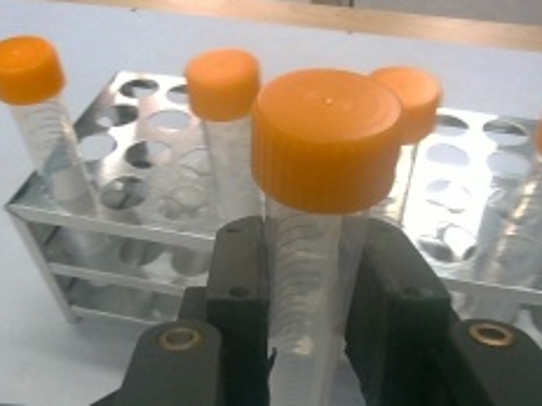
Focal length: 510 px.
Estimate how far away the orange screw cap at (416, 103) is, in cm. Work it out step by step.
True span ≈ 1.9 cm
Edge pixels: (400, 67), (430, 133)
Apparent span = √((430 − 400)² + (133 − 67)²) = 72 px
Depth = focal length × true span ÷ apparent span = 510 × 1.9 ÷ 72 = 13.5 cm
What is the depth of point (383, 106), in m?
0.062
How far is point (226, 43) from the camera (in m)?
0.425
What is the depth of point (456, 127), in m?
0.219
